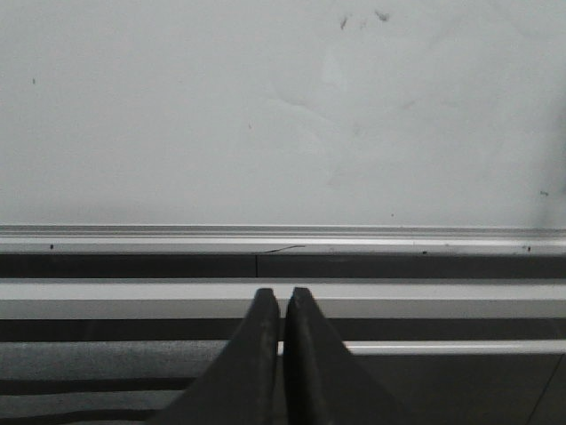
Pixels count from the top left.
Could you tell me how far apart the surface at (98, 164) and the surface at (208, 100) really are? Close to 2.8 inches.
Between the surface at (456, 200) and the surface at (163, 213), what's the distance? Straight line: 6.6 inches.
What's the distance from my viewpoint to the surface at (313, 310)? Its depth is about 3.9 inches.
